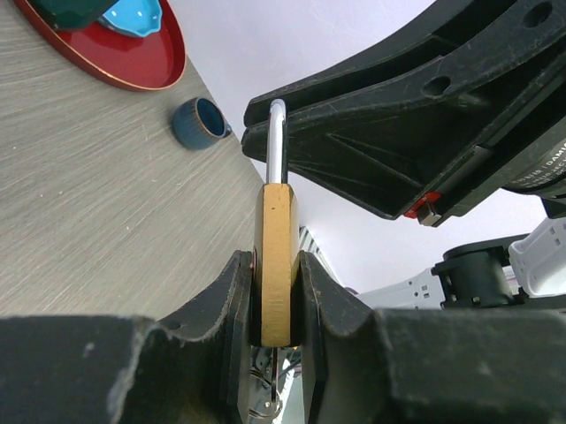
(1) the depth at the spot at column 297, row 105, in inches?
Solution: It's 6.1 in away.
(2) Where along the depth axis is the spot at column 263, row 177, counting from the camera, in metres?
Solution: It's roughly 0.811 m from the lens.
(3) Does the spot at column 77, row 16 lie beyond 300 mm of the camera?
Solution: yep
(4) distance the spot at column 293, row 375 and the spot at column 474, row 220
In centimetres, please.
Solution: 51.8 cm
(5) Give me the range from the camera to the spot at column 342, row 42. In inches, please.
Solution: Estimated at 26.0 in.
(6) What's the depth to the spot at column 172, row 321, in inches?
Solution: The camera is 2.9 in from the spot at column 172, row 321.
